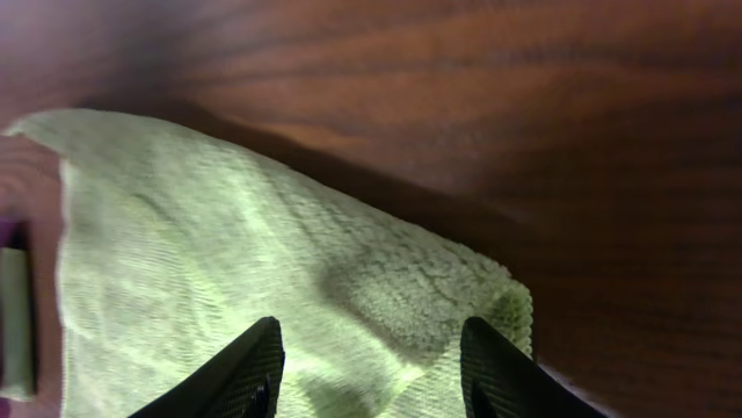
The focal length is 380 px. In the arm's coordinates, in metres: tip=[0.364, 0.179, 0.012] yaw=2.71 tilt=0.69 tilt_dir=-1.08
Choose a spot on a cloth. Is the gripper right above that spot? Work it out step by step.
Cloth: at (212, 243)
Where the gripper would land: (403, 324)
Gap right in the image ≈ -0.093 m
Gap up in the image ≈ 0.017 m
Image right, in the arm's axes = (cos(yaw), sin(yaw)) = (cos(2.71), sin(2.71)) = (-0.908, 0.418)
Image up, in the arm's axes = (-sin(yaw), cos(yaw)) = (-0.418, -0.908)
Move = gap right × image right + gap up × image up = -0.093 × (-0.908, 0.418) + 0.017 × (-0.418, -0.908) = (0.077, -0.054) m
Target = tip + move = (0.364, 0.179) + (0.077, -0.054) = (0.441, 0.125) m
Length of the move = √(0.077² + (-0.054)²) = 0.094 m
Lined up (within 0.02 m)? 0.094 ≥ 0.02, so no
